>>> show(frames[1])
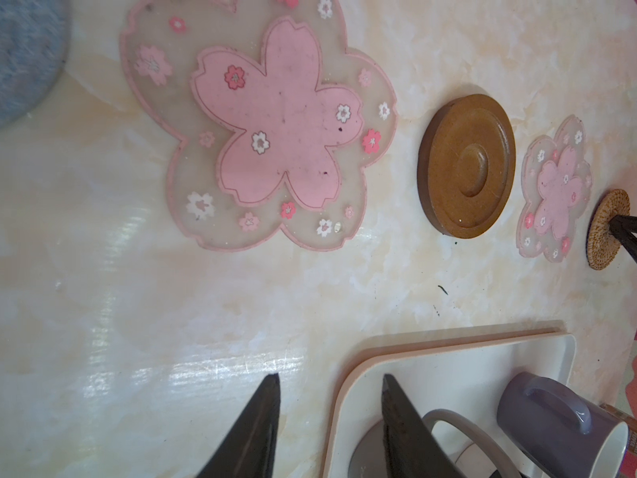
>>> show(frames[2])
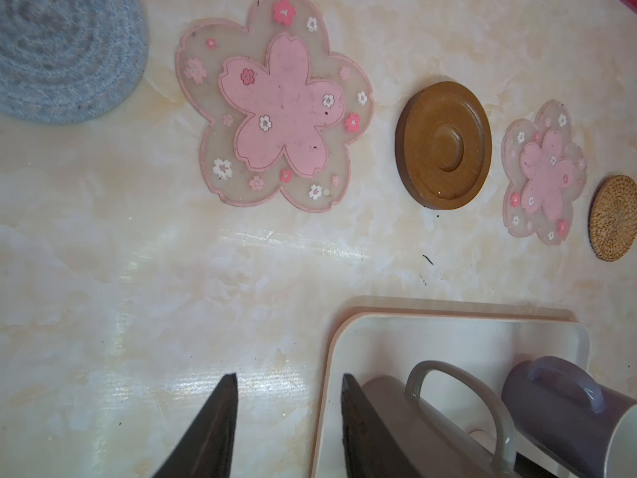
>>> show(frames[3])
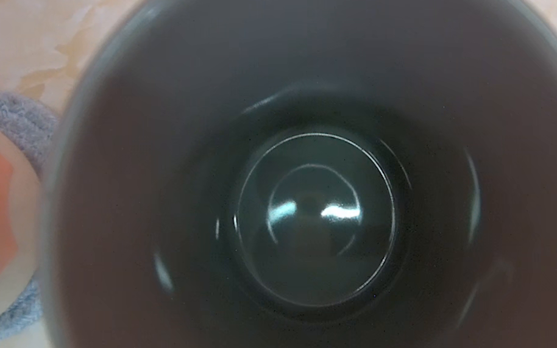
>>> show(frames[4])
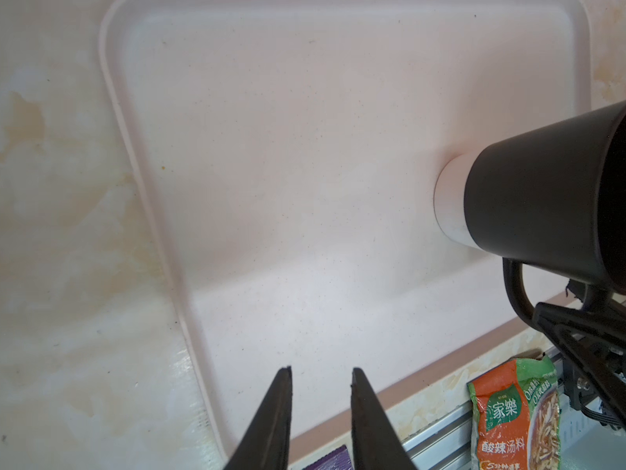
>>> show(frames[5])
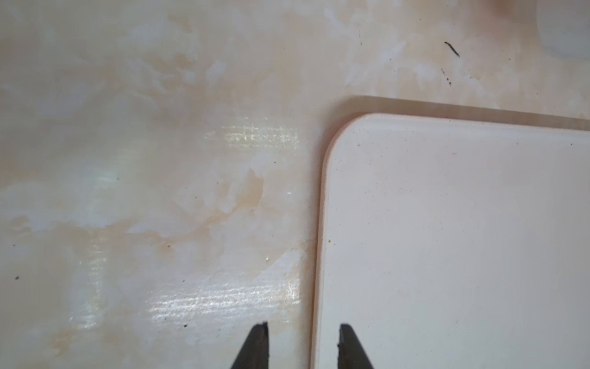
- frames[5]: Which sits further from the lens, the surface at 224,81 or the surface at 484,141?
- the surface at 484,141
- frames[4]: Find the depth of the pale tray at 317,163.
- roughly 17.1 centimeters
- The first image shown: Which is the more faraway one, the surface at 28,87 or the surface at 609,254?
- the surface at 609,254
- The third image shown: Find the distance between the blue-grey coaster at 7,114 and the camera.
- roughly 20.0 centimeters
